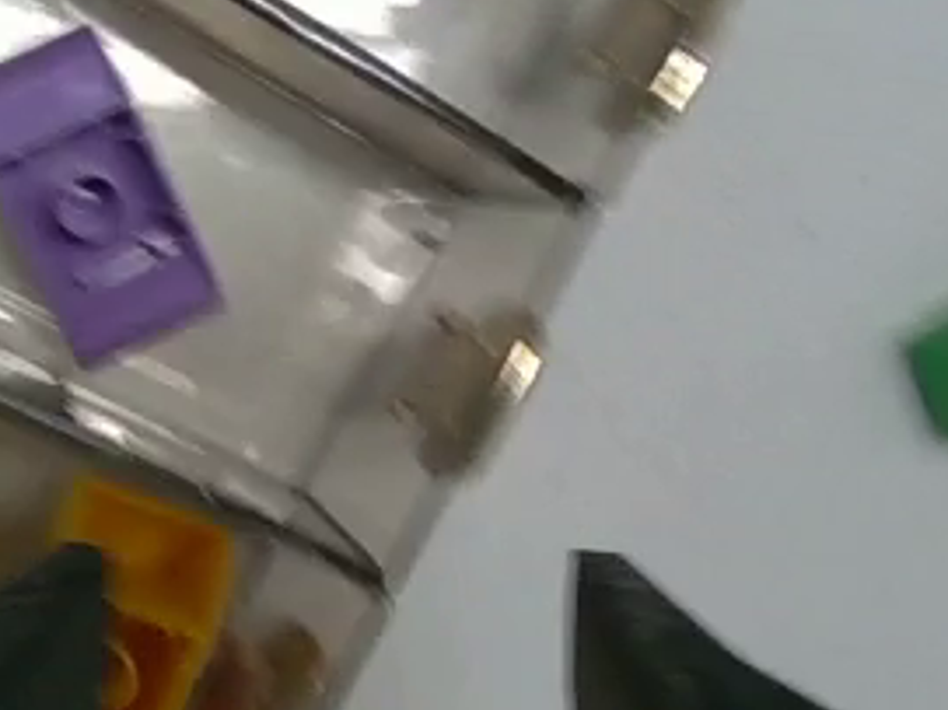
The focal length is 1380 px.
Q: Check this for me: is the purple lego seen at column 47, row 124 narrower than 0.018 m? (yes/no)
A: No.
Q: Considering only horizontal position, should the purple lego seen at column 47, row 124 be moved right or left to be centred in the frame?
A: Right.
